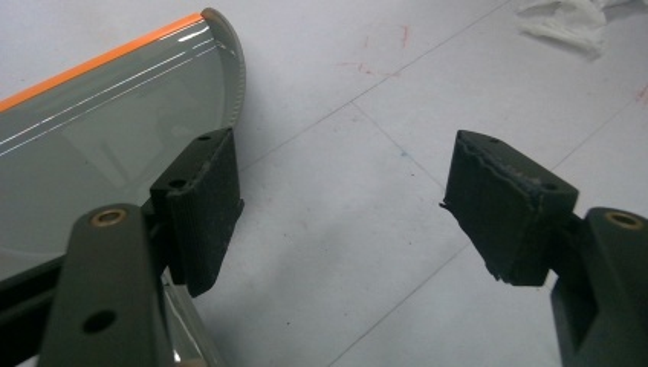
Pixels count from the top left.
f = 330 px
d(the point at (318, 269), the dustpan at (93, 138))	6 inches
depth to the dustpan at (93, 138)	7 inches
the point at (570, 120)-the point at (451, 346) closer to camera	the point at (451, 346)
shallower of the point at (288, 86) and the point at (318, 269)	the point at (318, 269)
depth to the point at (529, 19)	8 inches
